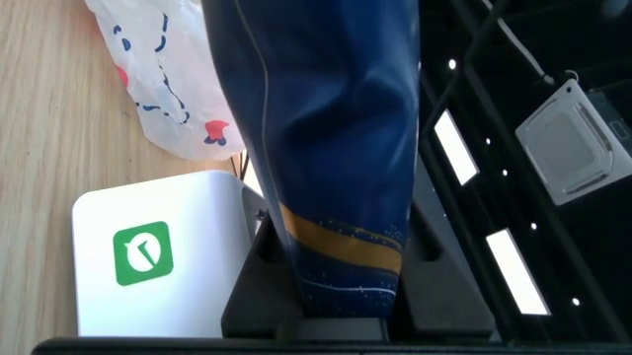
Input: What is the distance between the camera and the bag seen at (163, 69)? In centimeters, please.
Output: Estimated at 15.6 cm.
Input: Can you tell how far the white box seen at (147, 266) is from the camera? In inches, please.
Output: The depth is 3.9 in.
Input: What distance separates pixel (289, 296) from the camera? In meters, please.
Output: Looks like 0.071 m.
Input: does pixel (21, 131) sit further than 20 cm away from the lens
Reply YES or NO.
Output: NO
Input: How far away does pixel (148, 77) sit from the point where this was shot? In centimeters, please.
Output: Maybe 16.1 cm.
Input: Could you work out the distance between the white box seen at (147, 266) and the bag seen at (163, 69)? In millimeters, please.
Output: Close to 101 mm.
